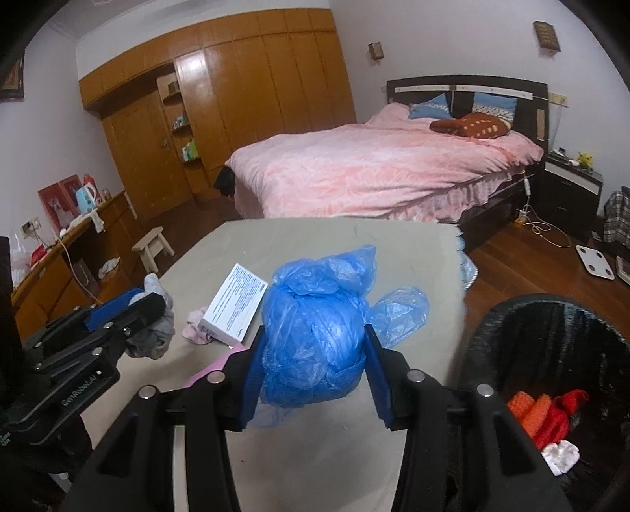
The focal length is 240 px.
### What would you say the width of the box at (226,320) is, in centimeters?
~5.5 centimeters

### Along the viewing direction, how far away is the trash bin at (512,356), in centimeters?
~23.1 centimeters

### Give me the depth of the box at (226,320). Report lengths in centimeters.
~27.2 centimeters

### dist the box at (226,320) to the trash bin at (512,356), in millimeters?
~382 millimeters

